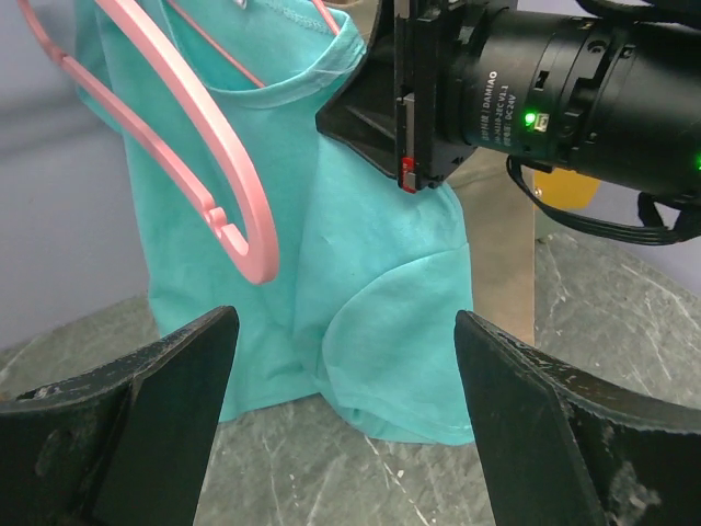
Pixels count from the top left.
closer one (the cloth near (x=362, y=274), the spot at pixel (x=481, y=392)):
The spot at pixel (x=481, y=392)
